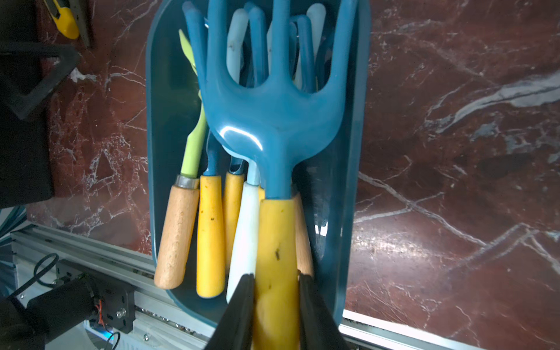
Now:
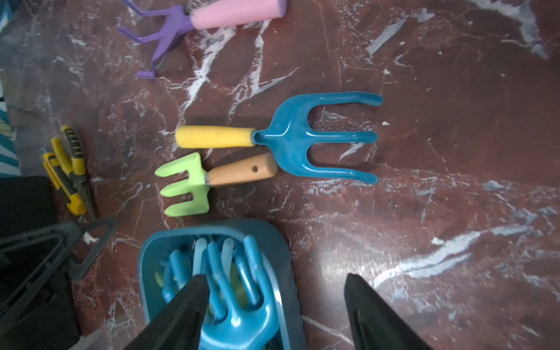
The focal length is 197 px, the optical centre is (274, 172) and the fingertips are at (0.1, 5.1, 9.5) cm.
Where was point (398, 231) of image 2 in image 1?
[515, 42]
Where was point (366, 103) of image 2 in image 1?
out of view
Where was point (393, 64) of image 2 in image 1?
out of view
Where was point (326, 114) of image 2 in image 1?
out of view
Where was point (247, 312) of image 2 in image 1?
[297, 91]
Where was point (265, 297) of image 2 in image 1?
[334, 73]
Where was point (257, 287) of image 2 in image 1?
[317, 65]
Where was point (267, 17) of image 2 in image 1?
out of view
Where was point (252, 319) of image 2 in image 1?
[303, 100]
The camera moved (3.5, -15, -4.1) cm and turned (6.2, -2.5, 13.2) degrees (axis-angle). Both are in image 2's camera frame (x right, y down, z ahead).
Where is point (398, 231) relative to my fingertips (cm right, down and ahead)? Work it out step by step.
Match in image 1: (515, 42)
Lens distortion: small
Corrected for the turn = (515, 42) rotated by (-6.2, 2.5, -13.2) degrees = (484, 15)
Shift in y = 15 - 231 = -216 px
Pixels from centre = 15 - 172 = -157 px
Depth = (focal length * move down - pixels from centre * move ahead) / shift = (197 * (-15) - (-157) * (-4.1)) / (-216) = (-2955 - 643.7) / (-216) = -3598.7 / (-216) = 16.7 cm
Right of the camera: about 10.5 cm
Down from the camera: about 4.7 cm
Offset = (right, down, depth) - fingertips = (10.5, 4.7, 16.7) - (0.1, 5.1, 9.5) = (10.4, -0.4, 7.2) cm
Would closing now pinch that exact spot? no
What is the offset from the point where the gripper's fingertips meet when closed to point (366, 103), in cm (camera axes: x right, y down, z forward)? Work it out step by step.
Match in image 1: out of view, so can't triangulate
Depth: about 16.8 cm
Right of the camera: about 7.9 cm
Down from the camera: about -5.5 cm
Offset = (right, down, depth) - fingertips = (7.9, -5.5, 16.8) - (0.1, 5.1, 9.5) = (7.8, -10.6, 7.3) cm
Would closing now pinch that exact spot? no
